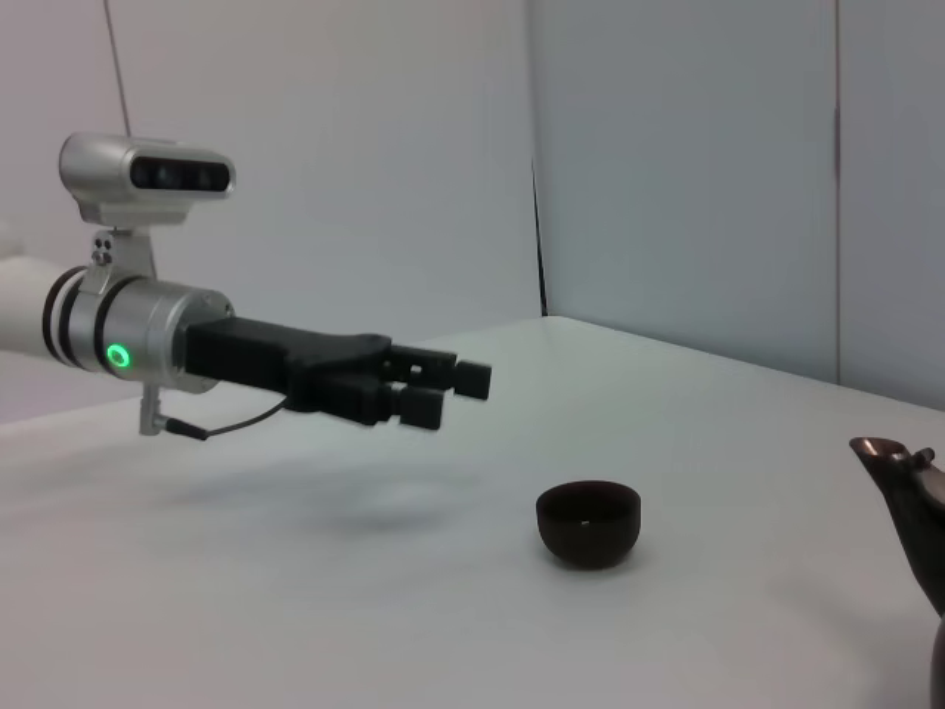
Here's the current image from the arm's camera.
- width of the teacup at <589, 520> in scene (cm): 4.8
